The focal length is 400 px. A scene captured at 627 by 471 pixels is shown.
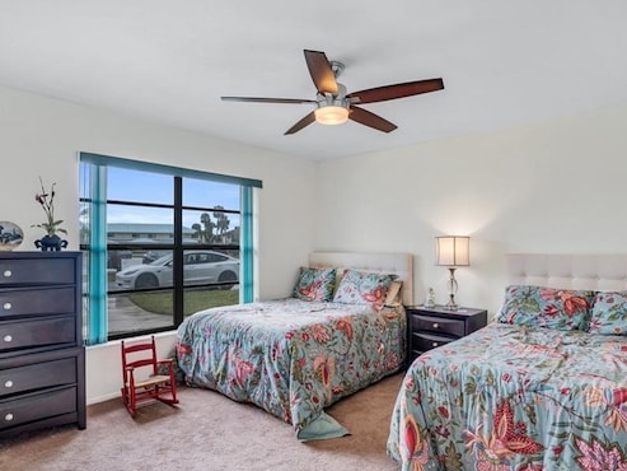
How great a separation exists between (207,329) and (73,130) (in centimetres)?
203

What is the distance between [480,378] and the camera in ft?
6.58

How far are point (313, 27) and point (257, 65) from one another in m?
0.57

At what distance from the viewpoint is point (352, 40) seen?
2.26 meters

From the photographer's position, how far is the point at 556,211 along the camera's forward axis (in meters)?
3.59

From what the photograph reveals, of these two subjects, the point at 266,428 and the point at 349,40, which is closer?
the point at 349,40

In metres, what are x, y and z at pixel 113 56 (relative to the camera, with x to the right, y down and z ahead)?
(-1.24, -1.11, 2.50)

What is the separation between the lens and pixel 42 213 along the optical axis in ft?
10.4

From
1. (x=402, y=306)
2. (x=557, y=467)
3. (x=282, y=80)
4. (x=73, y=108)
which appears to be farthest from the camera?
(x=402, y=306)

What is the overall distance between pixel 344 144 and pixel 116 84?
7.92ft

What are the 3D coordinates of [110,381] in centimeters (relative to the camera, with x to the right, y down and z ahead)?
(-179, 128, 346)

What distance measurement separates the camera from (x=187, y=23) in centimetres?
212

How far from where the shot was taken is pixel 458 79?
2.80 m

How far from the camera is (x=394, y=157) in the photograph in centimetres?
469

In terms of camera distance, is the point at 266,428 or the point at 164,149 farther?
the point at 164,149

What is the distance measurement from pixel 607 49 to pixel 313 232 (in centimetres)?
371

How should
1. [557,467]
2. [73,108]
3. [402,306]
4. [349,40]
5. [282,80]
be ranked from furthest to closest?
[402,306]
[73,108]
[282,80]
[349,40]
[557,467]

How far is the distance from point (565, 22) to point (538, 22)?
0.45 feet

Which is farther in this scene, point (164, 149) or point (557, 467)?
point (164, 149)

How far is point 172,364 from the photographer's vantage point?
3720 mm

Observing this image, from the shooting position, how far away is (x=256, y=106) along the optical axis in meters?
3.33

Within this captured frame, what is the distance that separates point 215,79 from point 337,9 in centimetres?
115

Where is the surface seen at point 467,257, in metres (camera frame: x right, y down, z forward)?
(1.56, 0.23, 3.98)
